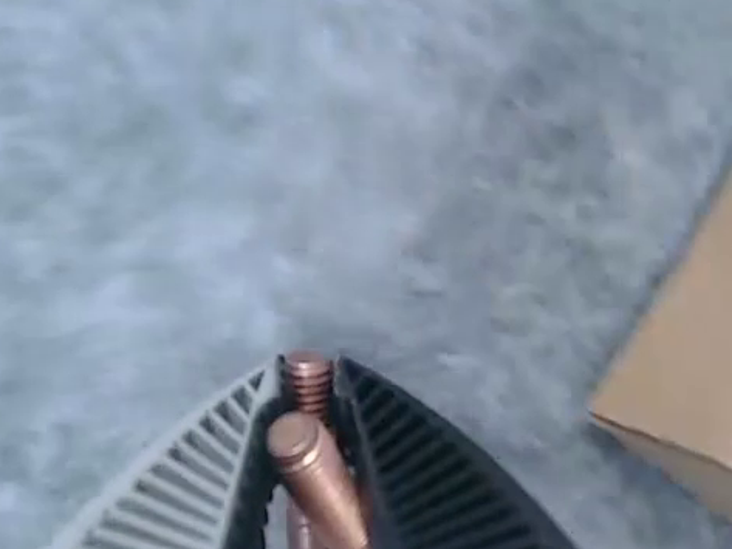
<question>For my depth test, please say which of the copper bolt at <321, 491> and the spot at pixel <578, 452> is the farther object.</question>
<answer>The spot at pixel <578, 452>.</answer>
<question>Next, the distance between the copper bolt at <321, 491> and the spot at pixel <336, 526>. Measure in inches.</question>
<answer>0.3 inches.</answer>
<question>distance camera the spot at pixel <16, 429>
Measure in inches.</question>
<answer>4.7 inches.</answer>
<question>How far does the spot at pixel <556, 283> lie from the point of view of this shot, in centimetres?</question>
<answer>13.5 centimetres.</answer>
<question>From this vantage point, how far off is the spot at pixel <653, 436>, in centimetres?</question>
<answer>12.1 centimetres.</answer>
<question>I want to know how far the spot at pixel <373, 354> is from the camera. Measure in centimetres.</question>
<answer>12.8 centimetres.</answer>
